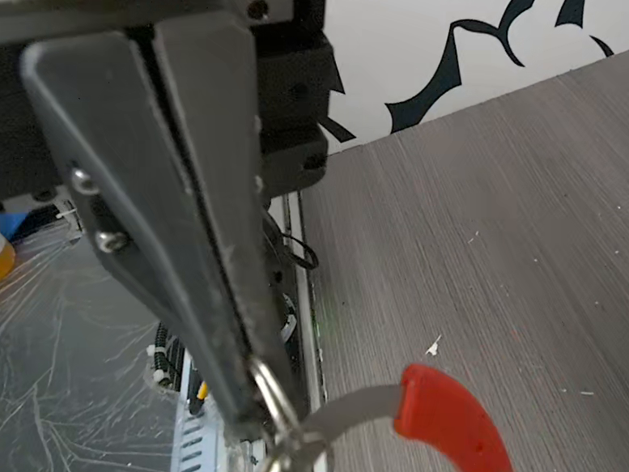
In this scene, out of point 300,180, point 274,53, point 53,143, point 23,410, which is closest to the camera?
point 53,143

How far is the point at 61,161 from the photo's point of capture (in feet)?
0.420

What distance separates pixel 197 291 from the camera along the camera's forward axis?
10.7 centimetres

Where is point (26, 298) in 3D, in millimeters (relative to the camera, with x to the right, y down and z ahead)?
(-326, 64, 708)

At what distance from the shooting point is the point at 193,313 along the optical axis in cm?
10.7

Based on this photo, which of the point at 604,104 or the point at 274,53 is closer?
the point at 274,53

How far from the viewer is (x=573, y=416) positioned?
1.263 ft

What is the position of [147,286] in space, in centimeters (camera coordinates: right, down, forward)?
(-3.9, 1.1, 14.4)

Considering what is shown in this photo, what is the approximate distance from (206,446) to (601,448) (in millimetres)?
308

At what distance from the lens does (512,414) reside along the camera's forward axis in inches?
15.90

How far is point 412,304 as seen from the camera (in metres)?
0.507

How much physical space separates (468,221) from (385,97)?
0.270 m

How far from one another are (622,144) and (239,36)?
1.831ft

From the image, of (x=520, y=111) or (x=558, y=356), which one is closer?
(x=558, y=356)

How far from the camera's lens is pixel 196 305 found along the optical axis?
107mm

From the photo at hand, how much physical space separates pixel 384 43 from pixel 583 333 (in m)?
0.442

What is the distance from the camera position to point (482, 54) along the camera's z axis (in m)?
0.724

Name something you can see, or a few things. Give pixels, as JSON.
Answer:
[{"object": "keyring", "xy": [357, 403]}]
